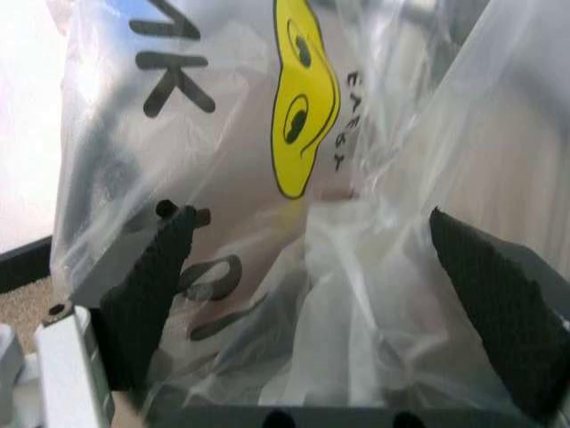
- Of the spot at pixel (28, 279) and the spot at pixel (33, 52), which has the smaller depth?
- The spot at pixel (33, 52) is closest.
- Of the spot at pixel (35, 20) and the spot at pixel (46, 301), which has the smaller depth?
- The spot at pixel (35, 20) is closest.
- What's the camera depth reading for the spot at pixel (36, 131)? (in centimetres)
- It's 35.4 centimeters away.
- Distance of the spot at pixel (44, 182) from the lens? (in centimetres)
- Close to 38.5 centimeters.
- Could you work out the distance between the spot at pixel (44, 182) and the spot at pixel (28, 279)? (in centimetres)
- About 12.7 centimeters, straight-line.
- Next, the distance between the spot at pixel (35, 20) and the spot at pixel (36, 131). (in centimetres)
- About 10.0 centimeters apart.
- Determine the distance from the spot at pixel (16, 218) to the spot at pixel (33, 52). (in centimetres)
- It comes to 17.9 centimeters.
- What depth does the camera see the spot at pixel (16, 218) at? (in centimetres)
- Maybe 39.1 centimeters.
